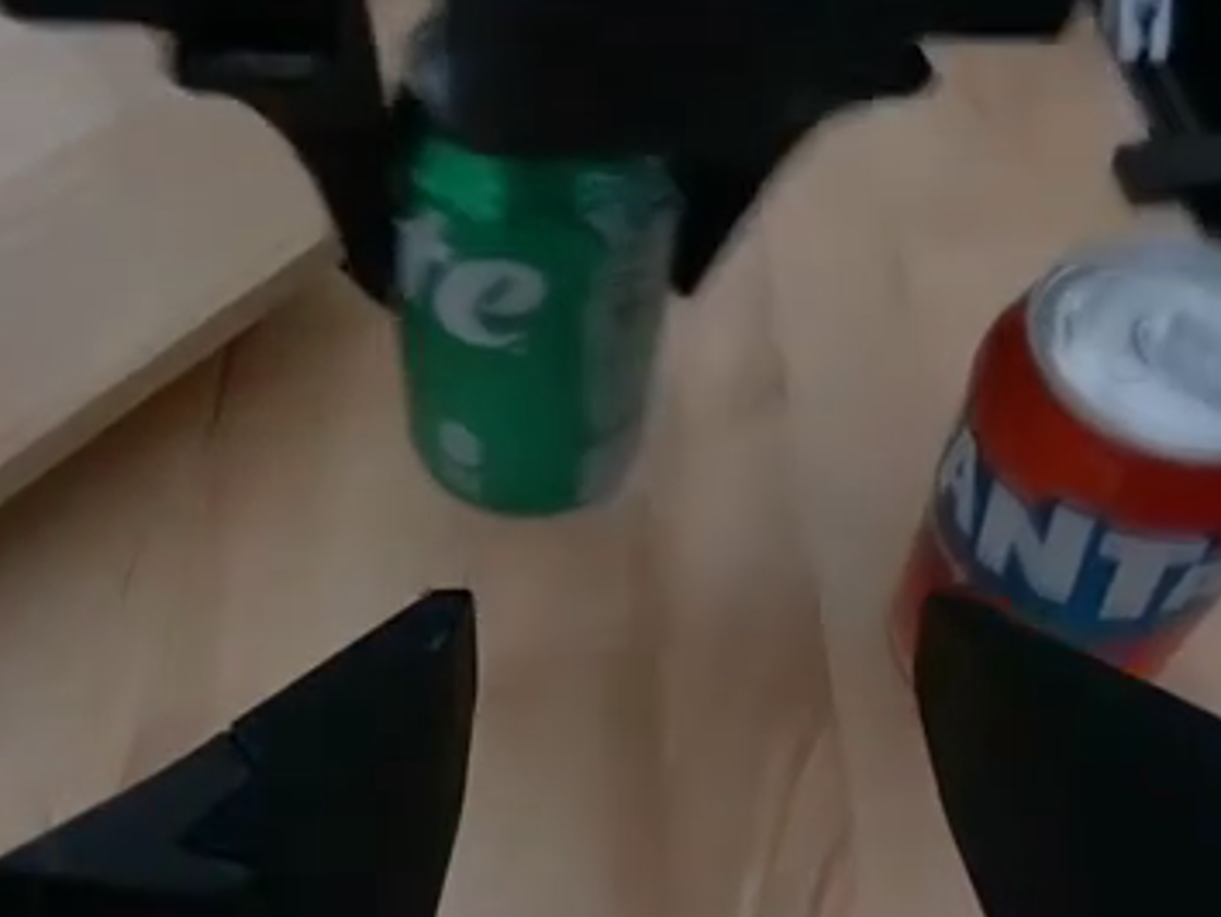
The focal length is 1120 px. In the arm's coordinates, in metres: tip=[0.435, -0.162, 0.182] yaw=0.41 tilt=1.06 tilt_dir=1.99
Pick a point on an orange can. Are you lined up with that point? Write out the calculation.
Orange can: pixel (1119, 480)
Going straight down, the gripper lands: below the picture
Error right in the picture ≈ 0.078 m
Error up in the picture ≈ 0.066 m
Picture right, in the arm's axes = (cos(yaw), sin(yaw)) = (cos(0.41), sin(0.41)) = (0.917, 0.399)
Picture up, in the arm's axes = (-sin(yaw), cos(yaw)) = (-0.399, 0.917)
Move = error right × picture right + error up × picture up = 0.078 × (0.917, 0.399) + 0.066 × (-0.399, 0.917) = (0.045, 0.092) m
Target = tip + move = (0.435, -0.162) + (0.045, 0.092) = (0.480, -0.070) m
Length of the move = √(0.045² + 0.092²) = 0.102 m
Lined up (within 0.02 m)? 0.102 ≥ 0.02, so no
